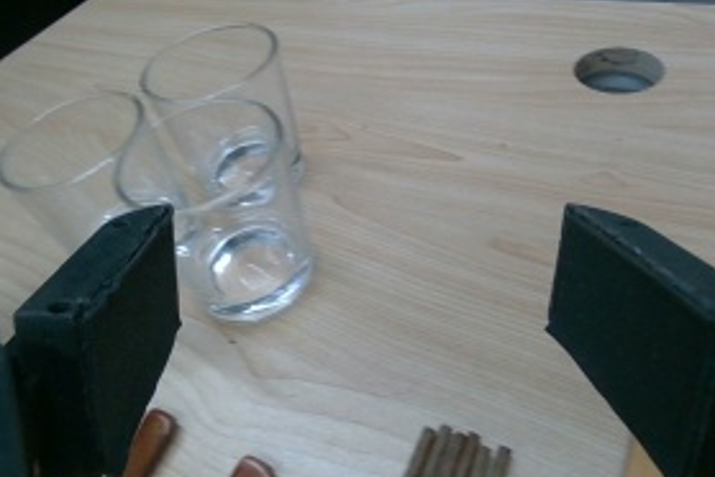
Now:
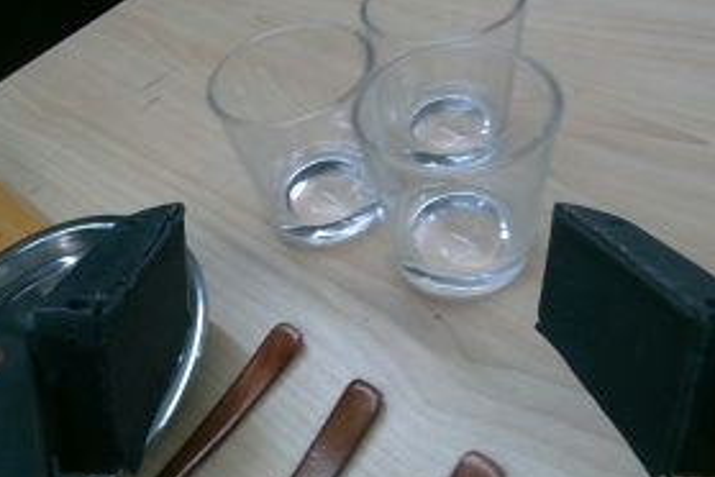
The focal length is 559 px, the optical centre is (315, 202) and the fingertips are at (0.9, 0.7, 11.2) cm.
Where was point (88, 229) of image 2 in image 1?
out of view
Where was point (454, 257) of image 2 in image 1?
[252, 285]
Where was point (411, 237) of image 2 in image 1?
[211, 272]
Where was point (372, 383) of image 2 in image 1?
[168, 410]
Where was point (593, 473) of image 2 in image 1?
[349, 457]
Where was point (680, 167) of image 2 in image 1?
[438, 182]
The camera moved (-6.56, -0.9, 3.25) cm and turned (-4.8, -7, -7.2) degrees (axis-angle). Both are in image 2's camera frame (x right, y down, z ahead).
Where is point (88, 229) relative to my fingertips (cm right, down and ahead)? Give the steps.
In image 1: out of view, so can't triangulate
Estimated depth ≈ 25.9 cm
Right of the camera = (x - centre x) × depth / focal length = (88 - 315) × 25.9 / 559 = -10.5 cm
Down from the camera = (y - centre y) × depth / focal length = (229 - 202) × 25.9 / 559 = 1.3 cm
Offset = (right, down, depth) - fingertips = (-10.5, 1.3, 25.9) - (0.9, 0.7, 11.2) = (-11.4, 0.6, 14.7) cm
Is that point where the fingertips would close? no
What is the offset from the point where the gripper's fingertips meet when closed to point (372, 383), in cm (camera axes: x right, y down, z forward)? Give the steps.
In image 1: (168, 410)
Lens distortion: small
Corrected for the turn = (168, 410) rotated by (4.8, 7, 7.2) degrees = (221, 339)
Shift in x = 221 - 372 = -151 px
Pixels from centre = 221 - 315 = -94 px
Depth = (focal length × move right - pixels from centre × move ahead) / shift = (559 × (-6.56) - (-94) × 3.25) / (-151) = (-3667.04 - (-305.5)) / (-151) = -3361.54 / (-151) = 22.3 cm
Right of the camera = (x - centre x) × depth / focal length = (372 - 315) × 22.3 / 559 = 2.3 cm
Down from the camera = (y - centre y) × depth / focal length = (383 - 202) × 22.3 / 559 = 7.2 cm
Offset = (right, down, depth) - fingertips = (2.3, 7.2, 22.3) - (0.9, 0.7, 11.2) = (1.4, 6.5, 11.1) cm
Is that point where the fingertips would close? no
